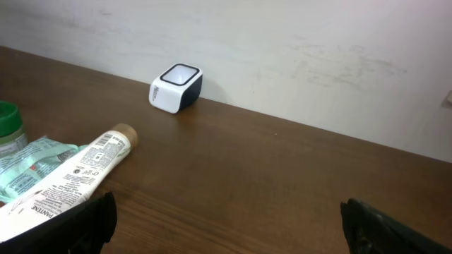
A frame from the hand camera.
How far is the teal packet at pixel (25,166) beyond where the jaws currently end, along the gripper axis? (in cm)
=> Around 15.2 centimeters.
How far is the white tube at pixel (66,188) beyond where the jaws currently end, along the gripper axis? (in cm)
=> Around 13.9 centimeters.
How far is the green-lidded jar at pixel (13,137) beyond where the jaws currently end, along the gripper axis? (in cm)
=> Around 17.5 centimeters.
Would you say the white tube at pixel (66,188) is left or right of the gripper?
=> Left.
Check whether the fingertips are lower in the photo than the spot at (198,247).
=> No.
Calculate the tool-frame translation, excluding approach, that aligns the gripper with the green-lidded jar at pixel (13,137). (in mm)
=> 261 millimeters to the left, then 57 millimeters down.
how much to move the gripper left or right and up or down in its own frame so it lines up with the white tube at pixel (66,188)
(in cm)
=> 18.5 centimeters to the left, then 10.5 centimeters down.
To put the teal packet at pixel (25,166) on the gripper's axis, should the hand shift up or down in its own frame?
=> Down.
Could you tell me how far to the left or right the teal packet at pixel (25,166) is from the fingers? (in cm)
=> 23.6 centimeters to the left.
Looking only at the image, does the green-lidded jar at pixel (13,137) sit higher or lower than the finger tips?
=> Higher.
